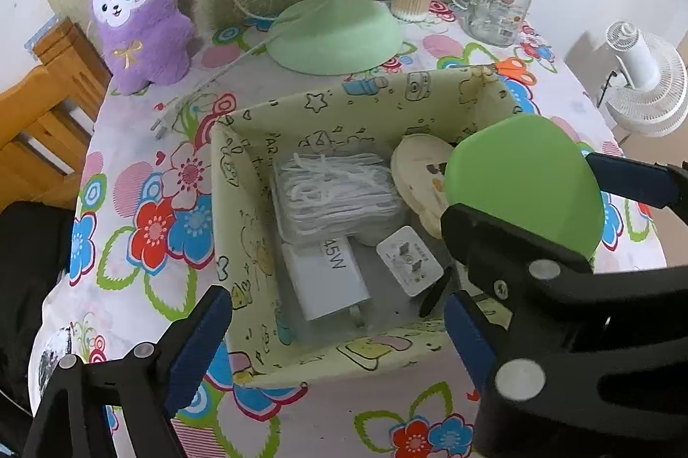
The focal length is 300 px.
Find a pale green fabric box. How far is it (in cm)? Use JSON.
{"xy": [246, 219], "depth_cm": 16.6}
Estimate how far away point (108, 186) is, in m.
0.267
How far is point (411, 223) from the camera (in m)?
0.204
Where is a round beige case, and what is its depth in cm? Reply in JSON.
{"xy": [418, 173], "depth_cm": 18.7}
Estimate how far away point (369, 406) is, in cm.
18.4
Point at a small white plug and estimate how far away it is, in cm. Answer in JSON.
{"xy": [408, 260], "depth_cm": 17.5}
